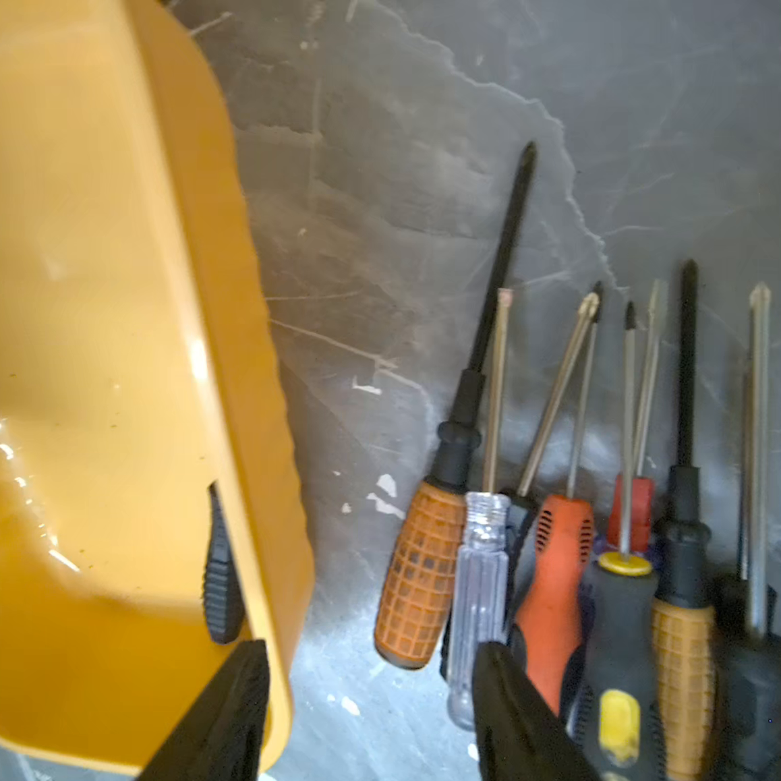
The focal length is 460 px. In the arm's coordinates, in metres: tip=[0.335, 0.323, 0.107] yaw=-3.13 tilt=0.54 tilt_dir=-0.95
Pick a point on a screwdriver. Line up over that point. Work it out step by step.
Screwdriver: at (421, 568)
Going straight down, the gripper lands at: (426, 550)
Error right in the picture ≈ -0.002 m
Error up in the picture ≈ -0.006 m
Picture right, in the arm's axes = (cos(yaw), sin(yaw)) = (cos(-3.13), sin(-3.13)) = (-1.000, -0.012)
Picture up, in the arm's axes = (-sin(yaw), cos(yaw)) = (0.012, -1.000)
Move = error right × picture right + error up × picture up = -0.002 × (-1.000, -0.012) + (-0.006) × (0.012, -1.000) = (0.002, 0.006) m
New position = tip + move = (0.335, 0.323) + (0.002, 0.006) = (0.337, 0.329) m
Distance to move = √(0.002² + 0.006²) = 0.006 m
Lined up already (within 0.02 m)? 0.006 < 0.02, so yes
